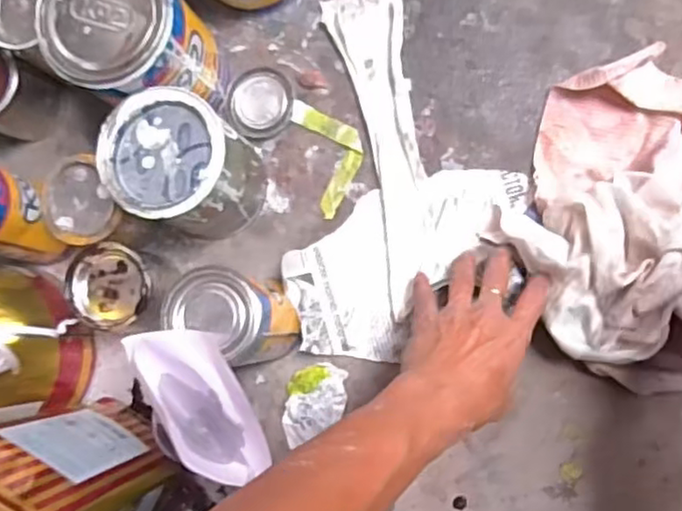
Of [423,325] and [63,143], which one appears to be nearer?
[423,325]

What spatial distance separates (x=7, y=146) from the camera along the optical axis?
67.2cm

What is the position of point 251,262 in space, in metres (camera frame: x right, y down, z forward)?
(-0.079, 0.009, 0.608)

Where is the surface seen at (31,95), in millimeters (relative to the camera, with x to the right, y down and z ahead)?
(-272, -139, 612)

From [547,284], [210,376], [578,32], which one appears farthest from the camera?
[578,32]

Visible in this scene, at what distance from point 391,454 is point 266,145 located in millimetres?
344

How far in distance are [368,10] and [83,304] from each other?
358 millimetres

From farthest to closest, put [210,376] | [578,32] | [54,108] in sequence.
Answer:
1. [54,108]
2. [578,32]
3. [210,376]

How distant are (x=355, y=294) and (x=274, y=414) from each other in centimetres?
12.9

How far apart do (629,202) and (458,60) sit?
0.204m

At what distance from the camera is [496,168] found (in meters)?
0.578

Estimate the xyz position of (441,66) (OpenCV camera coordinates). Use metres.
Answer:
(0.092, -0.168, 0.603)

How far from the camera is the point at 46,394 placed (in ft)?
1.859

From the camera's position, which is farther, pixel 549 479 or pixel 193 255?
pixel 193 255

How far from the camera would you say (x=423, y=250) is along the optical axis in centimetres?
57.6

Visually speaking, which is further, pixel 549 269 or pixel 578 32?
pixel 578 32

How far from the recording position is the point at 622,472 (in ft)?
1.754

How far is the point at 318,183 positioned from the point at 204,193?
131mm

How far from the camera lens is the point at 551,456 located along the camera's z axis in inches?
21.33

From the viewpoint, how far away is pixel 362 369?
584mm

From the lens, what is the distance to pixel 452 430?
1.320 feet

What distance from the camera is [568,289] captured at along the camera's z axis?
49.7cm

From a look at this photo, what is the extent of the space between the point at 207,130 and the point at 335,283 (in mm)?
173
